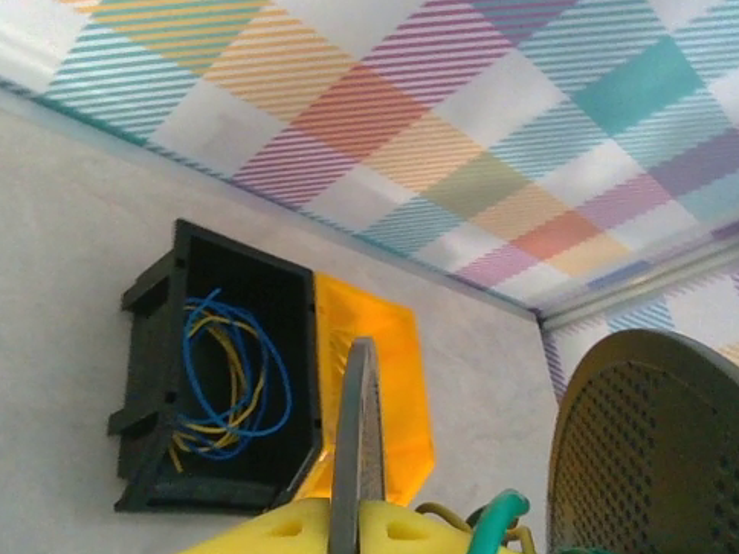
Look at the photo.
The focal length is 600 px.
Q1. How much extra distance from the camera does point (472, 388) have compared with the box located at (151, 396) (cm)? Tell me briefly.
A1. Approximately 37.6 centimetres.

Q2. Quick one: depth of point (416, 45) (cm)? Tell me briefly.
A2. Point (416, 45) sits about 46.8 centimetres away.

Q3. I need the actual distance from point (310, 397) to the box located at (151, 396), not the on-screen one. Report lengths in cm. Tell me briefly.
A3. roughly 11.3 centimetres

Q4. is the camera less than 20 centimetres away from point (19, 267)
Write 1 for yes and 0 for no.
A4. 0

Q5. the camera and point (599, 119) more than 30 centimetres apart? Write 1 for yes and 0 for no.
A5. 1

